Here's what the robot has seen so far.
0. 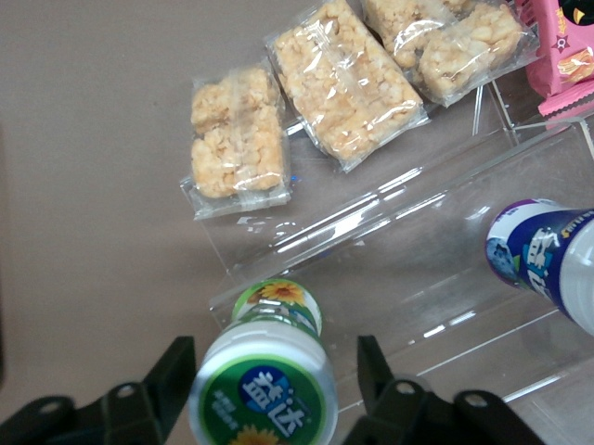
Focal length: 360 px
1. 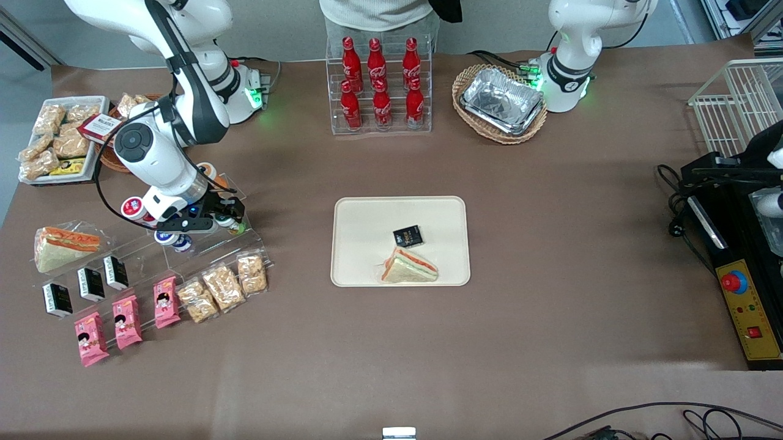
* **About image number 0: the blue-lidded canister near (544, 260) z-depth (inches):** 6
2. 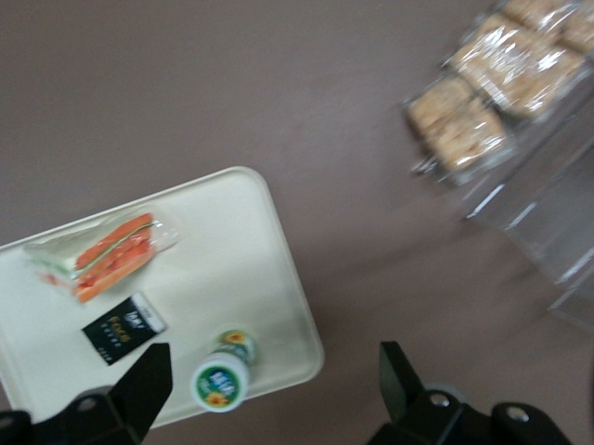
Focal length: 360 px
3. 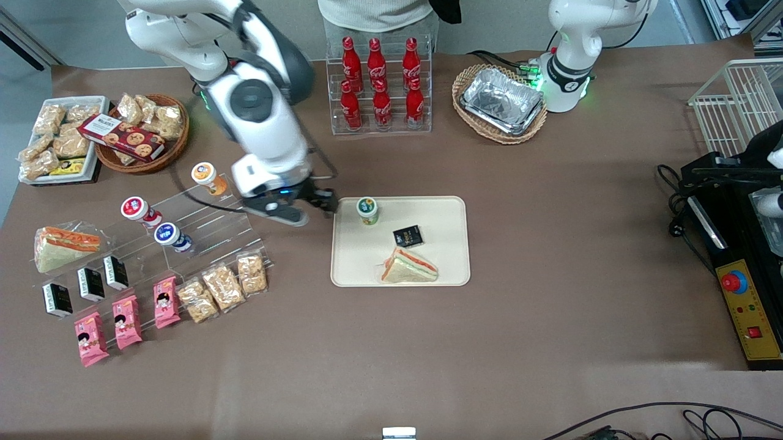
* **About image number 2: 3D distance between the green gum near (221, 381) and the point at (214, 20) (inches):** 15
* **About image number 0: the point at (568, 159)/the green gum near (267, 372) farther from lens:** point at (568, 159)
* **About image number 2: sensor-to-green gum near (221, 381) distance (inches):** 14
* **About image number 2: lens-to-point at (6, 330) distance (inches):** 17
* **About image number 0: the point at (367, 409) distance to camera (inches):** 5
